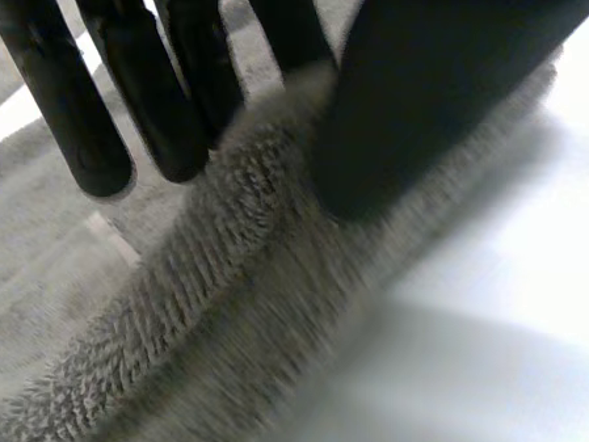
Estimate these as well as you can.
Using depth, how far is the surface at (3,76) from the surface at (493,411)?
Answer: about 0.723 meters
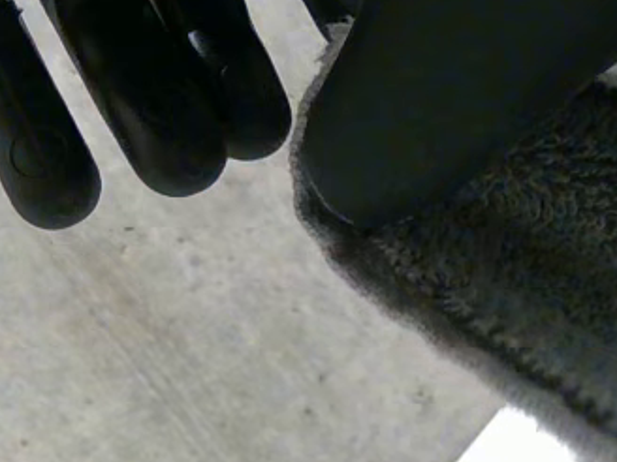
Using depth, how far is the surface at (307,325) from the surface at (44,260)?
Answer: about 0.289 meters
